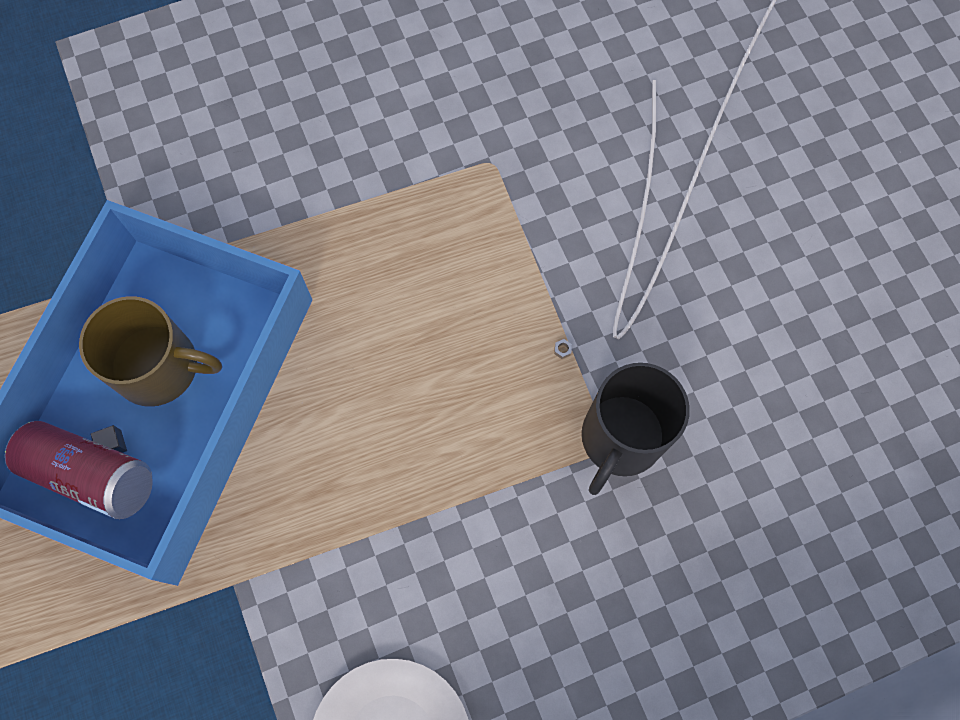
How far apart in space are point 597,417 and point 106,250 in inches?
19.62

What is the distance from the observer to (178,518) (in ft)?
2.583

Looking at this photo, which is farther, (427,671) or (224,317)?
(224,317)

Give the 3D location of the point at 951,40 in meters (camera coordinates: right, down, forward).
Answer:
(0.528, -0.357, 1.033)

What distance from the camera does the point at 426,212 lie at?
3.147 ft

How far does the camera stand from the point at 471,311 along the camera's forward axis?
3.041 ft

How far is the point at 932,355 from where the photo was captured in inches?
36.26

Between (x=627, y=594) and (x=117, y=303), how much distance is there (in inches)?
21.15

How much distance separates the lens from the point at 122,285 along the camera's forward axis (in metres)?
0.928

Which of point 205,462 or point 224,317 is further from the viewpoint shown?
point 224,317

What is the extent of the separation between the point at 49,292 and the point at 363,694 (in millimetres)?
1191

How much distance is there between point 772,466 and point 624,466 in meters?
0.158

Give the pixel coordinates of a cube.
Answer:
[110, 438]

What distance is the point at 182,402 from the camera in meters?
0.892

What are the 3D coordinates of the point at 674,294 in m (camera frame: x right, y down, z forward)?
(0.197, -0.066, 0.938)

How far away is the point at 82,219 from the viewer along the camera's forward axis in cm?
173.5

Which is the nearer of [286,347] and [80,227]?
[286,347]

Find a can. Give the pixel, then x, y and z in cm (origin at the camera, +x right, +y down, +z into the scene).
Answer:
(79, 469), at (-34.3, 9.4, 79.1)

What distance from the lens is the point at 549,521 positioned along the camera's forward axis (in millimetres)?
867
